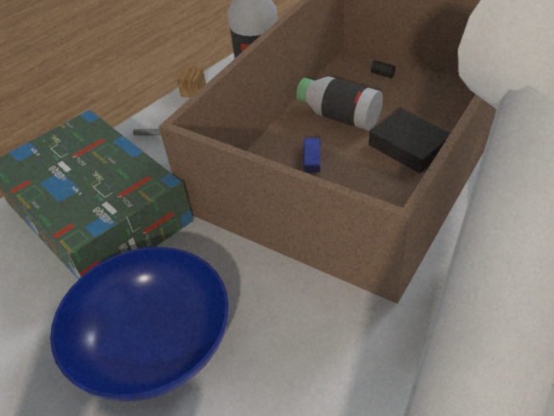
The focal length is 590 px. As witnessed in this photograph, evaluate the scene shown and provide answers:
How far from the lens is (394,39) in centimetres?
80.9

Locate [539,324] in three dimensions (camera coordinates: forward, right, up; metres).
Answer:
(0.216, 0.098, -0.043)

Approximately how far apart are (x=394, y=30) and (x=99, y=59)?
1.81 metres

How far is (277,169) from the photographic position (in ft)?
1.71

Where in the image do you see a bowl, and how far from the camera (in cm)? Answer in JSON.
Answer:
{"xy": [140, 323], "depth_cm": 55.8}

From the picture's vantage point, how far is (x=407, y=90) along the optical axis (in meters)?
0.78

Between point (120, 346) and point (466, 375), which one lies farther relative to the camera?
point (120, 346)

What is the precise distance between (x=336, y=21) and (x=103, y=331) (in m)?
0.51

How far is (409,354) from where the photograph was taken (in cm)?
51.8

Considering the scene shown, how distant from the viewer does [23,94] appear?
222.5cm

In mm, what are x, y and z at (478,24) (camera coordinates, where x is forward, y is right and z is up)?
(248, 85, 77)

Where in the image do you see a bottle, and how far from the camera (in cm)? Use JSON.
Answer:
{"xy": [342, 101], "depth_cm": 70.8}

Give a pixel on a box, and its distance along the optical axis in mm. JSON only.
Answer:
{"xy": [408, 140], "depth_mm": 678}

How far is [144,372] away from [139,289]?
8.7cm

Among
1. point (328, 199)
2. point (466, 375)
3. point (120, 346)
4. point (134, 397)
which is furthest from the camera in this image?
point (120, 346)

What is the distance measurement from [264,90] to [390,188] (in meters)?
0.19

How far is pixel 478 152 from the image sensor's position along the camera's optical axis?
0.66 meters

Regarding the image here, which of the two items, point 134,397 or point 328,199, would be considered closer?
point 134,397

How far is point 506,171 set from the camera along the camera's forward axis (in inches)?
9.04

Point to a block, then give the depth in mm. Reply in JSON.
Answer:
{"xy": [311, 154], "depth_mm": 687}

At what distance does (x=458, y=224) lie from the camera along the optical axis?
0.62 metres
